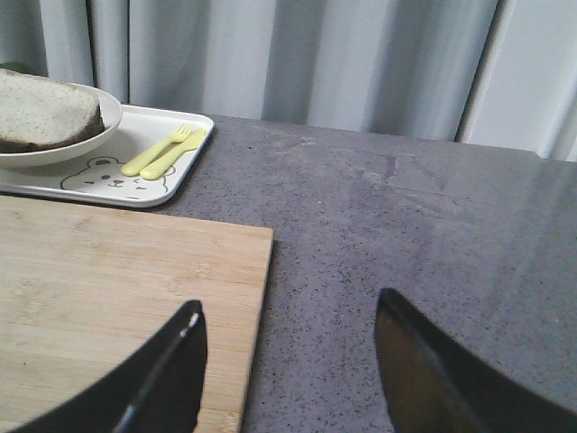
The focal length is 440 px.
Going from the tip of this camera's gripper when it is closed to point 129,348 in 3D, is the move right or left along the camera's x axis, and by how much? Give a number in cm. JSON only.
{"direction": "left", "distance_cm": 10.7}

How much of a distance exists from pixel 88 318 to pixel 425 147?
1.824 feet

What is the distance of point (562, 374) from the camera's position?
0.336 metres

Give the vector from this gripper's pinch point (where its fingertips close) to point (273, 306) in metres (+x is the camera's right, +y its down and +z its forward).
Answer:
(-0.013, 0.050, 0.249)

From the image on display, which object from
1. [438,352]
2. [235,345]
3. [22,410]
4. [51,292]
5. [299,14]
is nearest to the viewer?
[438,352]

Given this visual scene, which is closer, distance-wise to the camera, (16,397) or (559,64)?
(16,397)

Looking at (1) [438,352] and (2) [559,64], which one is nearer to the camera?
(1) [438,352]

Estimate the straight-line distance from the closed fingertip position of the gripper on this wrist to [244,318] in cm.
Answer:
22.1

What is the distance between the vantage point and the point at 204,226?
423 mm

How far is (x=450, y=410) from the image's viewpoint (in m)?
0.066

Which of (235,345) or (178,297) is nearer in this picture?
(235,345)

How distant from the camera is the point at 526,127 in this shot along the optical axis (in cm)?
71.1

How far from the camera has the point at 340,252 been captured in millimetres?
441

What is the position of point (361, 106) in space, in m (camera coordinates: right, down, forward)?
(0.127, -0.167, 0.748)

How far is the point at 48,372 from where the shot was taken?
0.907 ft

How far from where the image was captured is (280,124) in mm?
730

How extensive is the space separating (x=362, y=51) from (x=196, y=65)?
0.906ft

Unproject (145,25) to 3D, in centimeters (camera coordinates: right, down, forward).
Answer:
(-21.7, -27.9, 69.2)

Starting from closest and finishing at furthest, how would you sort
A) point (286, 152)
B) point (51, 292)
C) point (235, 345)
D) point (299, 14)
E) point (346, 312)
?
point (235, 345), point (51, 292), point (346, 312), point (286, 152), point (299, 14)

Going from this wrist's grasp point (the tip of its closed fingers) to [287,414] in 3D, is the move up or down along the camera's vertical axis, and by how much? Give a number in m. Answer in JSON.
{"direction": "down", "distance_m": 0.101}

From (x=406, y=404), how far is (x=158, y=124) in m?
0.635

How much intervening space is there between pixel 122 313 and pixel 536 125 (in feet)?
2.210

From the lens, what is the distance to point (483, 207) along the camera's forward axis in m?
0.551

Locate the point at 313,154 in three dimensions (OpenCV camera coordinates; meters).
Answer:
(0.040, -0.074, 0.640)

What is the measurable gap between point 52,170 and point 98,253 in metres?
0.196

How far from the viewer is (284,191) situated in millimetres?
539

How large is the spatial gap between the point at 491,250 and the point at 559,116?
345 millimetres
